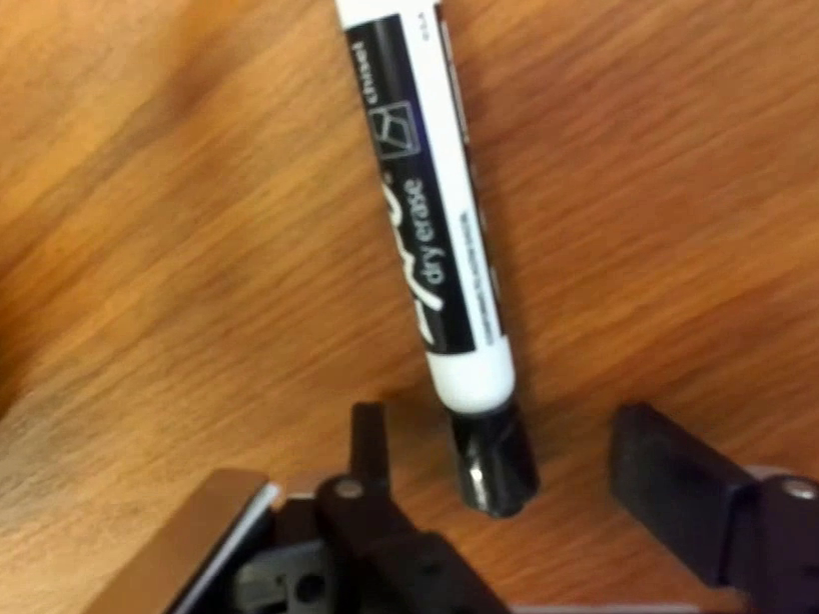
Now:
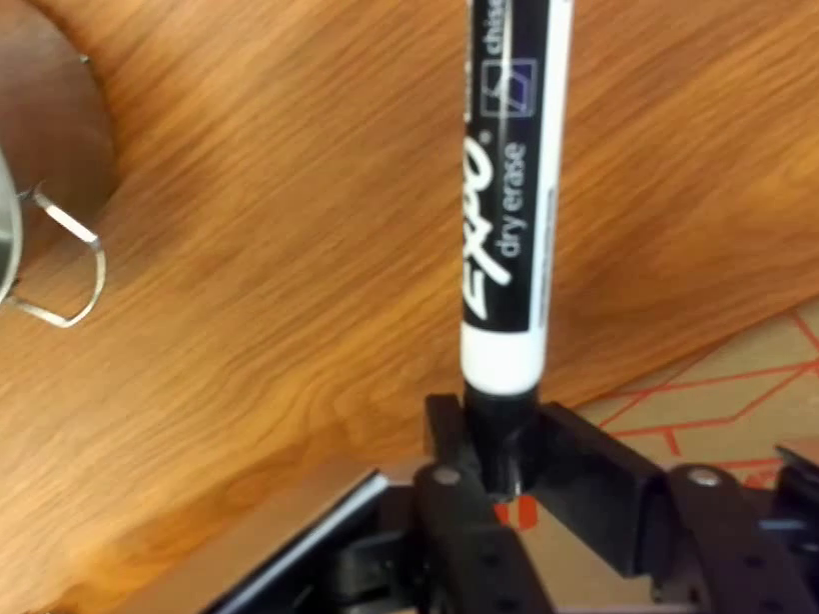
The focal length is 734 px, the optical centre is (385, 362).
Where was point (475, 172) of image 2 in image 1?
moved
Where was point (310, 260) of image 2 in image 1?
hidden
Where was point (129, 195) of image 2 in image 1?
[12, 429]
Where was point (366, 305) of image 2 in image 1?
hidden
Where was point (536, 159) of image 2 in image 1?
moved
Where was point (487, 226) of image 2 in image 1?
moved
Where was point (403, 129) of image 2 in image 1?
[363, 373]
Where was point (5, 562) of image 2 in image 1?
out of view
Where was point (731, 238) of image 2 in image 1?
hidden
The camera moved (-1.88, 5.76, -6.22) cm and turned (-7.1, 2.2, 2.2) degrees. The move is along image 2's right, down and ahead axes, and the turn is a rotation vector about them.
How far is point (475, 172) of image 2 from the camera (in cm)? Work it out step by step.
Match in image 1: it moved, so can't triangulate
Depth by eye ≈ 13.0 cm
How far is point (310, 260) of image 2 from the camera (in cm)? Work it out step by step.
Match in image 1: hidden, so can't triangulate
Depth by eye ≈ 26.9 cm
